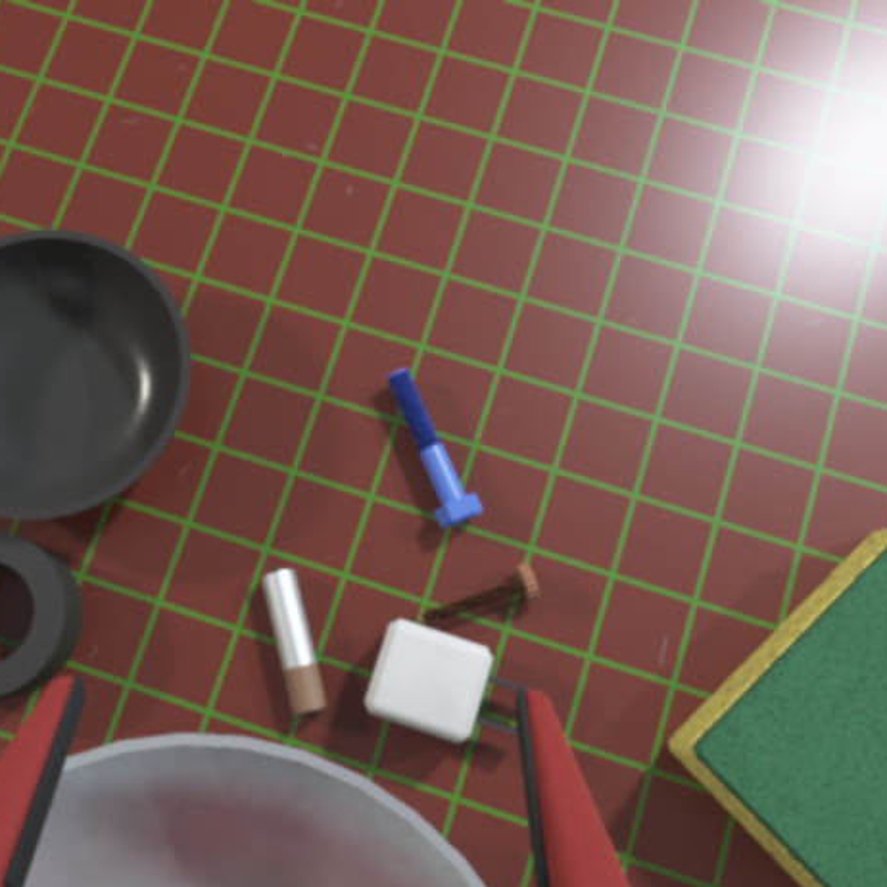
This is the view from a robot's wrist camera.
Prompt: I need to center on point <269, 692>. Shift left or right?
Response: Left

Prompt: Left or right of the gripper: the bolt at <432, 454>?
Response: Right

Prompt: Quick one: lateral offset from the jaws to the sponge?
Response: Right by 5.9 in

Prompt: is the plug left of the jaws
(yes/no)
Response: No

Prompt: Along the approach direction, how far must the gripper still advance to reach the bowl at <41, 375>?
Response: 8.0 in

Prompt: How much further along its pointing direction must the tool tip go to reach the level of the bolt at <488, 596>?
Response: 5.9 in

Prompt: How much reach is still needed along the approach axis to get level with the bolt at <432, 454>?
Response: 7.1 in

